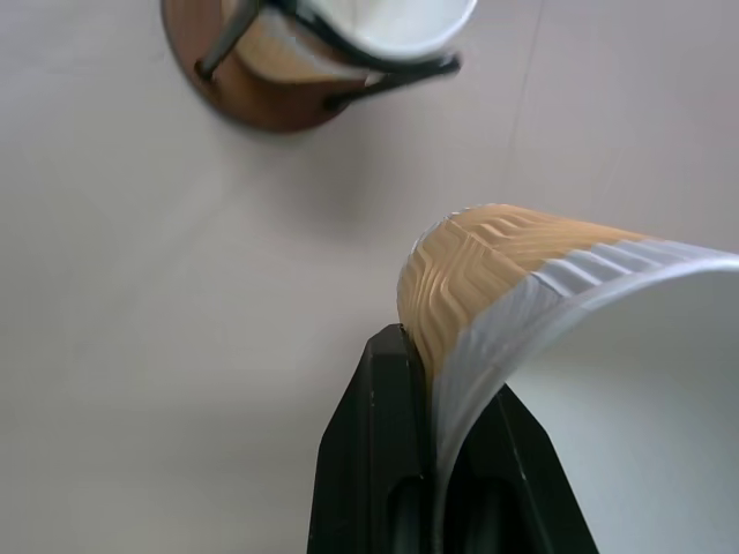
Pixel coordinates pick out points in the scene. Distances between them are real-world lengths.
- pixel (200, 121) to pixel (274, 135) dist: 3.9 cm
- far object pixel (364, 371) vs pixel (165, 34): pixel (165, 34)
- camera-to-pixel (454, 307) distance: 7.5 cm
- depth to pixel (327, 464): 6.1 cm
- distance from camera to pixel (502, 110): 32.8 cm
